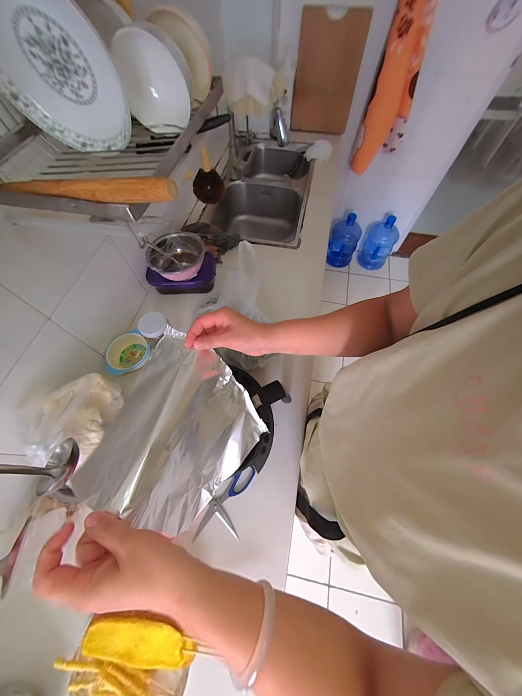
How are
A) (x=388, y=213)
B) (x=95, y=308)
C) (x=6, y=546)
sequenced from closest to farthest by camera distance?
(x=6, y=546), (x=95, y=308), (x=388, y=213)

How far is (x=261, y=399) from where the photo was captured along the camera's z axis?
493 millimetres

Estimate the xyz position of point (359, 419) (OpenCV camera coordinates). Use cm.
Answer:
(12.4, 9.0, 30.0)

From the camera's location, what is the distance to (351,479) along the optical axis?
0.289 metres

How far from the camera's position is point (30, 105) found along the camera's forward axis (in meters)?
0.368

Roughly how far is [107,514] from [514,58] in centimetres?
191.5

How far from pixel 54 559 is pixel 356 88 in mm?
1596

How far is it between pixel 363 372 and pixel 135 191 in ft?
1.092

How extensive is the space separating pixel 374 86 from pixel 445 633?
1.630 metres

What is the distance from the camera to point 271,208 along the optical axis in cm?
110.3

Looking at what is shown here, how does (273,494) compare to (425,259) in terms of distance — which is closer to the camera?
(425,259)

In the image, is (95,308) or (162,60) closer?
(162,60)

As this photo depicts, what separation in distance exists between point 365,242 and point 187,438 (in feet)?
5.906

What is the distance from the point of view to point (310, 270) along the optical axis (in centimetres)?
153.8

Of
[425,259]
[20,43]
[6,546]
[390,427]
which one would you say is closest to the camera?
[390,427]

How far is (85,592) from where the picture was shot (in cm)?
19.2

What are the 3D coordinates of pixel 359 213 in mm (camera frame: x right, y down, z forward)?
(619, -847, 1504)

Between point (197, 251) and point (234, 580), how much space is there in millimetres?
731

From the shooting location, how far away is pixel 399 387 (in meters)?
0.239

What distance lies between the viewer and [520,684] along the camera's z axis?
119 mm

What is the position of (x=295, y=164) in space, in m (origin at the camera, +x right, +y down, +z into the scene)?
(0.168, -0.894, 1.164)

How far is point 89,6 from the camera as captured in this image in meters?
0.397
